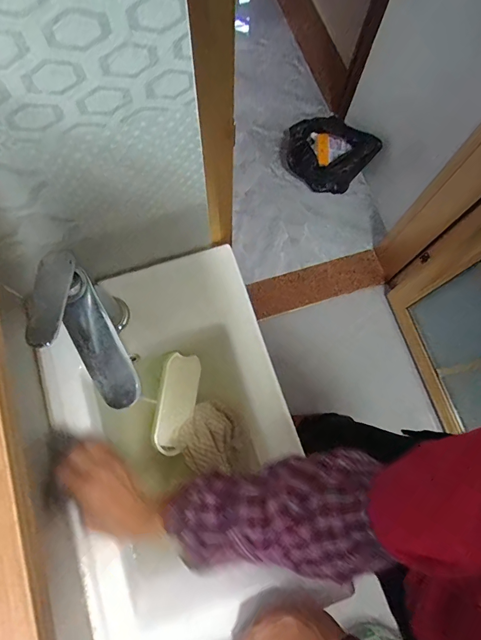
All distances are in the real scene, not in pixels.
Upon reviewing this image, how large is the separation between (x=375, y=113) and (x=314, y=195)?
33.5 cm

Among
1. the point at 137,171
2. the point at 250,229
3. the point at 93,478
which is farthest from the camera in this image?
the point at 250,229

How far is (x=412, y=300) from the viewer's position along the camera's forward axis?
1.181m

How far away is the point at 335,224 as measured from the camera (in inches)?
53.22

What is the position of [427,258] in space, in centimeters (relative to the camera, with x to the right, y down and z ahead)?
(55.0, -18.2, 110.5)

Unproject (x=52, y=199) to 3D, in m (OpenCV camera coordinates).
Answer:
(-0.186, -0.119, 0.371)

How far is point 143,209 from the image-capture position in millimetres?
435

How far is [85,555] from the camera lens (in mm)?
455

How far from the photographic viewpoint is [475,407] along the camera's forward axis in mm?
1065

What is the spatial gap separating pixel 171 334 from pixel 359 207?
1030 millimetres

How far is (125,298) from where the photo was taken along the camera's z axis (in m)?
0.557

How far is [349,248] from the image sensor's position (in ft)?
4.435

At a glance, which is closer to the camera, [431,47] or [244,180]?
[431,47]

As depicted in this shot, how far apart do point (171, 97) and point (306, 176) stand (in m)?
1.177

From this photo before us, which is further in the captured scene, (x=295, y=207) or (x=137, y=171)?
(x=295, y=207)

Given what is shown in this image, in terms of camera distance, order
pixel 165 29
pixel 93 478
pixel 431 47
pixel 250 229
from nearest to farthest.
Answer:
1. pixel 165 29
2. pixel 93 478
3. pixel 431 47
4. pixel 250 229

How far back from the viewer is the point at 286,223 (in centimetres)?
135.9

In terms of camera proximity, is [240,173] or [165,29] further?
[240,173]

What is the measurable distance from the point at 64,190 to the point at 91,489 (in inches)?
12.68

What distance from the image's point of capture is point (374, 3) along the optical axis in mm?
1128

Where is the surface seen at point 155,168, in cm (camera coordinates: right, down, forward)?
(-8.5, -15.2, 37.5)

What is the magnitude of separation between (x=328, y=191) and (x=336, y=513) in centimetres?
126.2

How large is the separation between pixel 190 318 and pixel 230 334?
6.6 cm
